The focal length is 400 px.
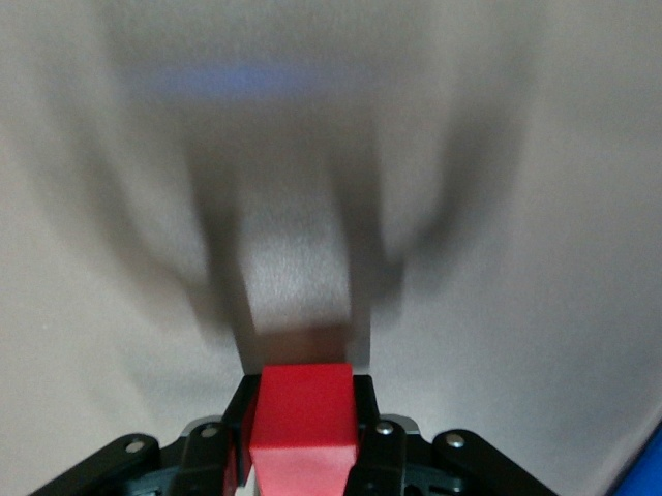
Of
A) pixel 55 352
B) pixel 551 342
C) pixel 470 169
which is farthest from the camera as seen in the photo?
pixel 551 342

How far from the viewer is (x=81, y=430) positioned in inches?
6.82

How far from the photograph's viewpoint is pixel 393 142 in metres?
0.12

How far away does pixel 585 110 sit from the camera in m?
0.12

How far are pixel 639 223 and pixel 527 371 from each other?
0.258 feet

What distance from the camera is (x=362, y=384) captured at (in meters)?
0.15

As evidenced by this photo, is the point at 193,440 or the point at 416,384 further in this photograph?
the point at 416,384

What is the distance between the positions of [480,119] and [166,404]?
0.539 feet

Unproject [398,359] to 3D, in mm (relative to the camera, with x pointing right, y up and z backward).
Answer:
(27, -46, -169)

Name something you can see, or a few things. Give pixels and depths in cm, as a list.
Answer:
- red cube [305,414]: 14.0 cm

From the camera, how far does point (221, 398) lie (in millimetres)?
171

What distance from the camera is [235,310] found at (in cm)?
14.7

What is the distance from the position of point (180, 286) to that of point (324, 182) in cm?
6.3

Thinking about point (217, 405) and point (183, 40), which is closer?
point (183, 40)

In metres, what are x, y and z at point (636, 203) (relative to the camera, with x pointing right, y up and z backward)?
(0.106, 0.016, -0.139)

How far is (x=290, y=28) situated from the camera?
101mm

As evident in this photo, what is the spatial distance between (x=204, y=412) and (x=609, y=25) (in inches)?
7.81

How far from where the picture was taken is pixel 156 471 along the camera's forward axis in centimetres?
10.6
